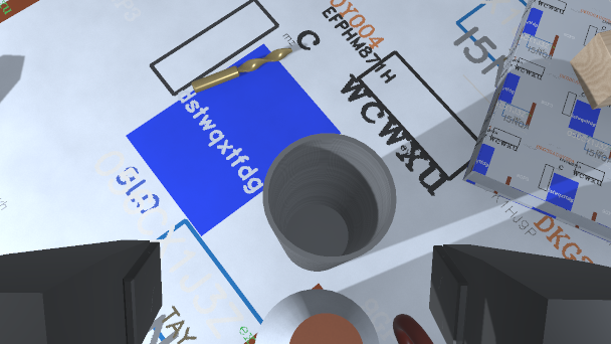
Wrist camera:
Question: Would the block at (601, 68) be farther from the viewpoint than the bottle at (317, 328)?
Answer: Yep.

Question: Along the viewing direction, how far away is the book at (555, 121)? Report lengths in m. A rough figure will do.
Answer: 0.43

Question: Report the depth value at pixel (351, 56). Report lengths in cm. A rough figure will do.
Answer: 46

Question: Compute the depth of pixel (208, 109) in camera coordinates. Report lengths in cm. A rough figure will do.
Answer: 44

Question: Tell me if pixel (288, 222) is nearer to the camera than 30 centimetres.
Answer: Nope.

